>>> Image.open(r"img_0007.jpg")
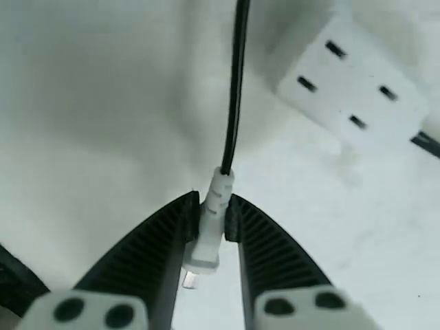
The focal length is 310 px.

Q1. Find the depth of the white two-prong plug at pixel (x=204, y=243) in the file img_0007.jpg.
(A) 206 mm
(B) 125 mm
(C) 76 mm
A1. (B)

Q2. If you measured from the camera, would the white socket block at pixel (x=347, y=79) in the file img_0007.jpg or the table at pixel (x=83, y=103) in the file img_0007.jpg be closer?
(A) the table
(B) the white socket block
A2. (B)

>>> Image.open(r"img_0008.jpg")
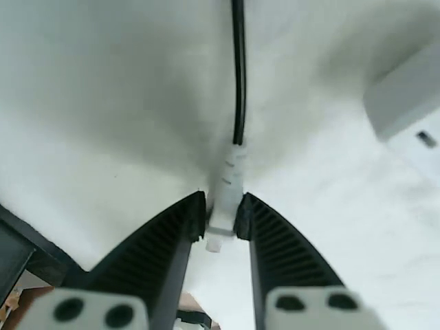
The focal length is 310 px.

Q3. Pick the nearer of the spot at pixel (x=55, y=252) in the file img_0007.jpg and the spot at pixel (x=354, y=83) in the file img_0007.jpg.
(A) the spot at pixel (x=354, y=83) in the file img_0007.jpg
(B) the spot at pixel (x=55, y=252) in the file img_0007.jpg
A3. (A)

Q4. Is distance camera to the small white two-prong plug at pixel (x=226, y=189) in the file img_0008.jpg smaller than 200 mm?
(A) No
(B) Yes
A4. (B)

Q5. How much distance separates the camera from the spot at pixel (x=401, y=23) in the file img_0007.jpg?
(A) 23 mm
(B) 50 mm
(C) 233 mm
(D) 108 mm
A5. (D)

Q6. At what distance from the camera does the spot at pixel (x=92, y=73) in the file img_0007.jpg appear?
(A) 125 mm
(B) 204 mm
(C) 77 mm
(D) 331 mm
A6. (A)

